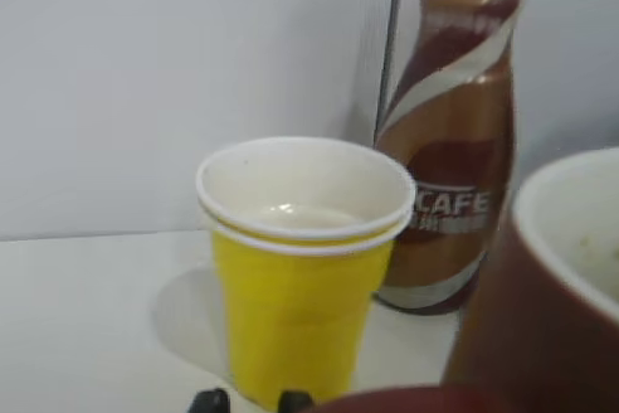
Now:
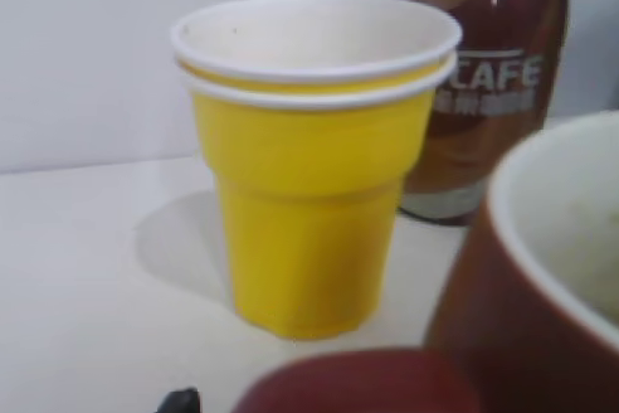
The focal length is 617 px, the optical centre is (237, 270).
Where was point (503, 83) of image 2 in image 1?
[458, 210]
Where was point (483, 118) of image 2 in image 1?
[442, 235]
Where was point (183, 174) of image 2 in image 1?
[190, 250]
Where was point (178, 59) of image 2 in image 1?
[200, 203]
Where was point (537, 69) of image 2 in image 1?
[487, 201]
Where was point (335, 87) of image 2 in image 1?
[319, 242]
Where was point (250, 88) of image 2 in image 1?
[256, 237]
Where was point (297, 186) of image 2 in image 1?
[288, 304]
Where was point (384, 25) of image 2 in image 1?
[362, 170]
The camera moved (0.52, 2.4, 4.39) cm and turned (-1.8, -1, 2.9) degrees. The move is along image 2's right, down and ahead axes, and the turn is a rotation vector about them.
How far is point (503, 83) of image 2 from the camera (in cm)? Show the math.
In image 1: (458, 210)
Lens distortion: small
Corrected for the turn = (458, 210) rotated by (1.8, 1, -2.9) degrees = (467, 178)
Parallax in y = 178 - 83 = 95 px
Pixels from centre = 178 - 270 = -92 px
Depth = (focal length * move down - pixels from centre * move ahead) / parallax = (617 * 2.4 - (-92) * 4.39) / 95 = (1480.8 - (-403.88)) / 95 = 1884.68 / 95 = 19.8 cm
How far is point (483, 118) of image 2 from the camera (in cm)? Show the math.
In image 1: (442, 235)
Lens distortion: small
Corrected for the turn = (442, 235) rotated by (1.8, 1, -2.9) degrees = (452, 205)
Parallax in y = 205 - 118 = 87 px
Pixels from centre = 205 - 270 = -65 px
Depth = (focal length * move down - pixels from centre * move ahead) / parallax = (617 * 2.4 - (-65) * 4.39) / 87 = (1480.8 - (-285.35)) / 87 = 1766.15 / 87 = 20.3 cm
